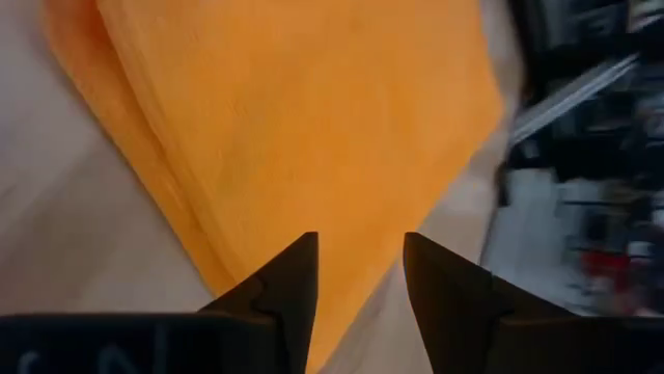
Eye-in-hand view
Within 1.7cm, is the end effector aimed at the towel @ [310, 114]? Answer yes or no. No.
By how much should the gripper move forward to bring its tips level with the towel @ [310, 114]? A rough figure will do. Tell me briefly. About 7cm along the axis.
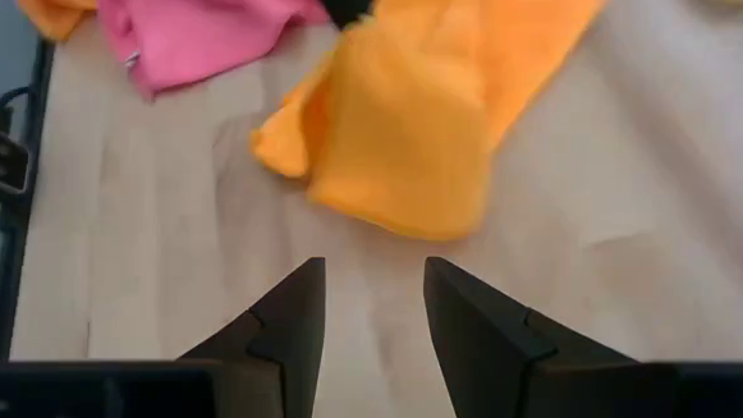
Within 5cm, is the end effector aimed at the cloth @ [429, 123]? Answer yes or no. Yes.
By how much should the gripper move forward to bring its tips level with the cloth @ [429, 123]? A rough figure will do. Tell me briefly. About 10cm along the axis.
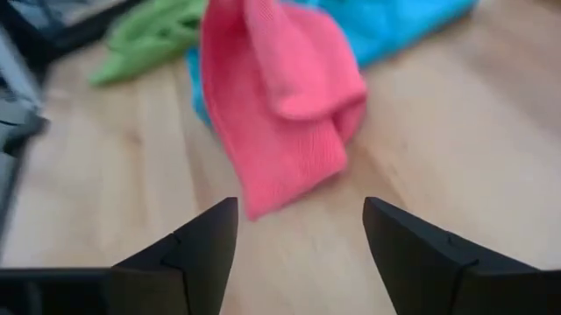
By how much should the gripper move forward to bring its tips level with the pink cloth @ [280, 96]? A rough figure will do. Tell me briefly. About 11cm along the axis.
